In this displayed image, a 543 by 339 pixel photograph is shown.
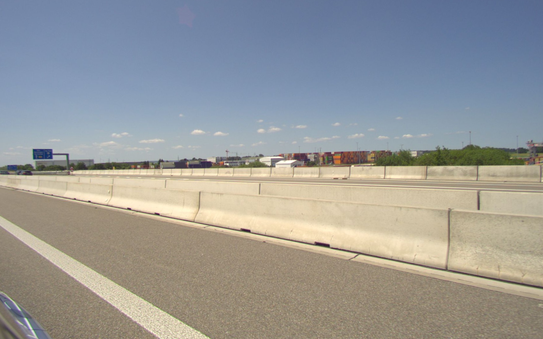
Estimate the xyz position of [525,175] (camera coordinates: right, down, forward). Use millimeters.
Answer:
(16835, 371, 20629)

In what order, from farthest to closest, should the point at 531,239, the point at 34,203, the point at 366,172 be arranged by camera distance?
the point at 366,172 → the point at 34,203 → the point at 531,239

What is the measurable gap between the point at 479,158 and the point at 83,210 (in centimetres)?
7371

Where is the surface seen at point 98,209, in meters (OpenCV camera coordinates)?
(-6.54, 1.48, 11.50)

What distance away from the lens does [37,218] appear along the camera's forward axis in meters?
9.59

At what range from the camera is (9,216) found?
10.0 meters

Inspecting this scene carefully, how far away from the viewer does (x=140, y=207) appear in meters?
10.3

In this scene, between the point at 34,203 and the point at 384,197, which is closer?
the point at 384,197

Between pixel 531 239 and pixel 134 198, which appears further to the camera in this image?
pixel 134 198

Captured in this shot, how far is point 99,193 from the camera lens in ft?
42.8

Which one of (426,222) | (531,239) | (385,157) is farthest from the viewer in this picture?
(385,157)

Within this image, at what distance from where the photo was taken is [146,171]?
61984mm

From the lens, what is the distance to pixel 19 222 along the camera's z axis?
8.93 m

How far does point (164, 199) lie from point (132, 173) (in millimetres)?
64285

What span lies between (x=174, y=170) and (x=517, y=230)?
176 feet

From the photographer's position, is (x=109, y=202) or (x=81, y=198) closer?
(x=109, y=202)

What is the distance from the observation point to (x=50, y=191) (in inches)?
708

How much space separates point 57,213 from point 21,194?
41.9 feet

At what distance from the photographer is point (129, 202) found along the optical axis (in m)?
11.0

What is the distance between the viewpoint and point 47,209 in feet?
38.0

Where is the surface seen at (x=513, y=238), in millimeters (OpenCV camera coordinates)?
(3020, 829, 3889)

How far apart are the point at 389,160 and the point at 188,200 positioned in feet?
235

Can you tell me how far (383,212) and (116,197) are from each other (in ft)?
34.5
